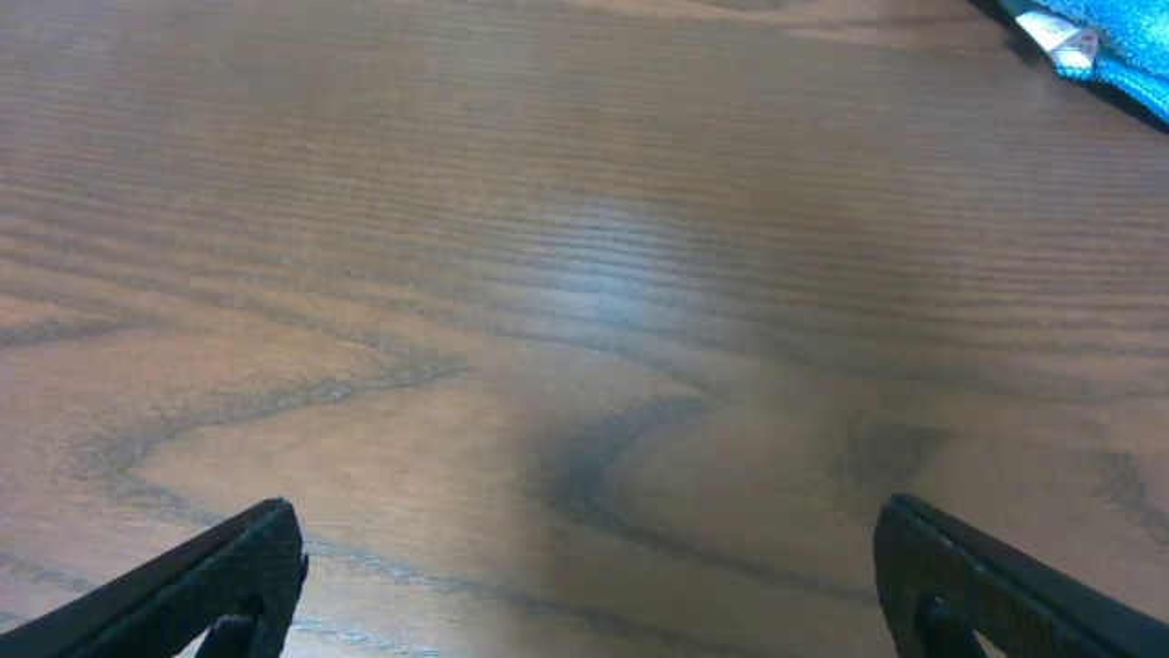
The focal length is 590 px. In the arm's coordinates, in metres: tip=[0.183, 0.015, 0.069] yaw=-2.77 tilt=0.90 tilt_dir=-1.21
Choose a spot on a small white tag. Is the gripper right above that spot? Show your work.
Small white tag: at (1069, 42)
Spot straight below the gripper: (574, 581)
Error right in the picture ≈ 0.207 m
Error up in the picture ≈ 0.208 m
Picture right, in the arm's axes = (cos(yaw), sin(yaw)) = (cos(-2.77), sin(-2.77)) = (-0.932, -0.363)
Picture up, in the arm's axes = (-sin(yaw), cos(yaw)) = (0.363, -0.932)
Move = error right × picture right + error up × picture up = 0.207 × (-0.932, -0.363) + 0.208 × (0.363, -0.932) = (-0.117, -0.269) m
Target = tip + move = (0.183, 0.015) + (-0.117, -0.269) = (0.066, -0.254) m
Distance to move = √((-0.117)² + (-0.269)²) = 0.293 m
Lined up (within 0.02 m)? 0.293 ≥ 0.02, so no
